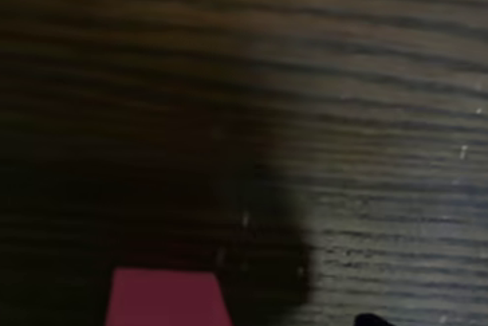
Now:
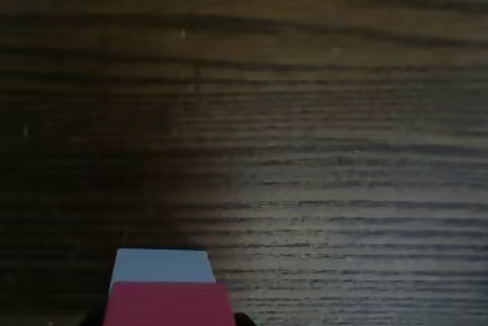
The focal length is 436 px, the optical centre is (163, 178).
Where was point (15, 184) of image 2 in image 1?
[485, 222]
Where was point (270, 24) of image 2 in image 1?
out of view
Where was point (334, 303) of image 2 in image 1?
out of view
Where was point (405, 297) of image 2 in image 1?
out of view
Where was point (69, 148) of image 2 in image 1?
out of view
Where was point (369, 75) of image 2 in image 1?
out of view
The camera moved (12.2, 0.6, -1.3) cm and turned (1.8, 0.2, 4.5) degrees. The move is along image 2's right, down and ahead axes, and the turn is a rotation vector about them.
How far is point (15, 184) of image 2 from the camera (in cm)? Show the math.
In image 1: (485, 222)
Lens distortion: small
Corrected for the turn = (485, 222) rotated by (-1.8, -0.2, -4.5) degrees = (487, 210)
Shift in x = 487 - 15 = 472 px
Pixels from centre = 487 - 163 = 324 px
Depth = (focal length * move right - pixels from centre * move ahead) / shift = (436 * 12.2 - 324 * (-1.3)) / 472 = (5319.2 - (-421.2)) / 472 = 5740.4 / 472 = 12.2 cm
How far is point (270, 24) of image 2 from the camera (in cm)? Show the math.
In image 1: out of view, so can't triangulate
Estimated depth: about 11.5 cm
